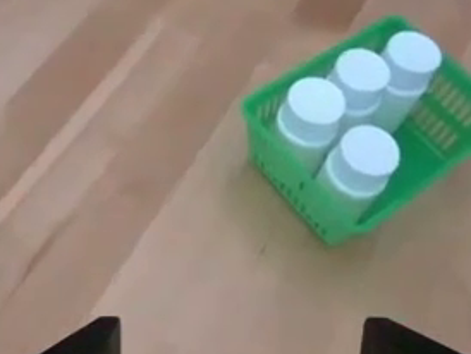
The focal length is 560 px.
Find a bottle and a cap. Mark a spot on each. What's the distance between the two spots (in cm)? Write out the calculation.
Bottle: pixel (311, 110), depth ≈ 33.9 cm
Cap: pixel (415, 57), depth ≈ 36.2 cm
Gap across the image ≈ 8.5 cm
Depth gap = 36.2 - 33.9 = 2.3 cm
Distance = √(gap across the image² + depth gap²) = √(8.5² + 2.3²) = 8.8 cm
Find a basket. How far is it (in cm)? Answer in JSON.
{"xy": [461, 117], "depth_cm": 39.4}
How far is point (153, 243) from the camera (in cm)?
37.5
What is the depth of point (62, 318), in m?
0.348
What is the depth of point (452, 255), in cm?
38.7
